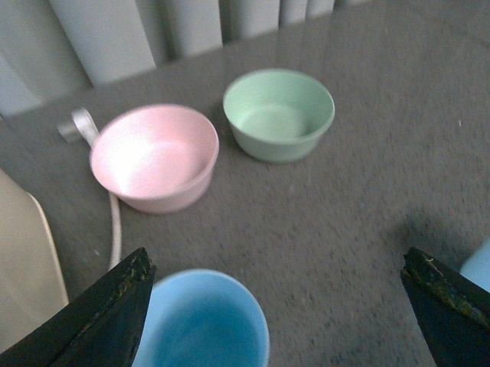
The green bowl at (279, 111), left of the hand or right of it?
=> right
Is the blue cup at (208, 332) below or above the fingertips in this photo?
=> below
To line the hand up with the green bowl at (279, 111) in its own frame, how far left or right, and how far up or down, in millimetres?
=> 36 to the right, 41 down
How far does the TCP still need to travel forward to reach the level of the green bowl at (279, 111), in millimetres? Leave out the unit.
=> 308
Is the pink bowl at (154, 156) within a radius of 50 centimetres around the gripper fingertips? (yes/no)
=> yes
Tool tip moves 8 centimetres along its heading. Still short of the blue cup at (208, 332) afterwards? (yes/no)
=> no
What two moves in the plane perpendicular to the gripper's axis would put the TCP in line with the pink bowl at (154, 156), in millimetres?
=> 110 to the left, 71 down
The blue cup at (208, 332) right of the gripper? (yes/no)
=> no
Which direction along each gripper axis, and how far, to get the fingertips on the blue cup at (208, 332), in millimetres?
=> 35 to the left, 132 down, 61 forward
